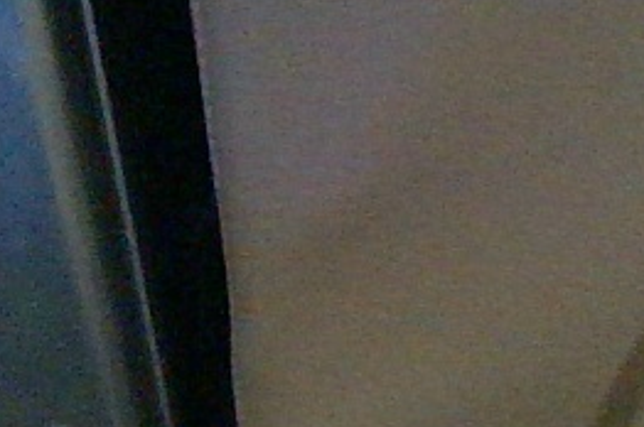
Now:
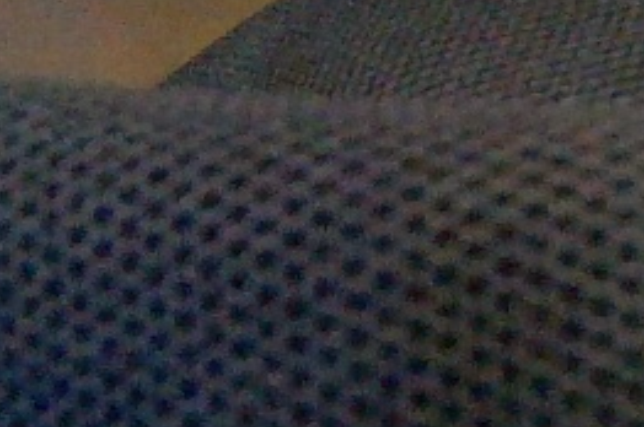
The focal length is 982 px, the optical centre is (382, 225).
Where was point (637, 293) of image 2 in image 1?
out of view
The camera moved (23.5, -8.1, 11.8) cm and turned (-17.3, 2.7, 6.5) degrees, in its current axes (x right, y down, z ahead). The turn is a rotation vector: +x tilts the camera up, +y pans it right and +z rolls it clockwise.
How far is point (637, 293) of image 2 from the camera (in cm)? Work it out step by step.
Match in image 1: out of view, so can't triangulate
Depth by eye ≈ 5.4 cm
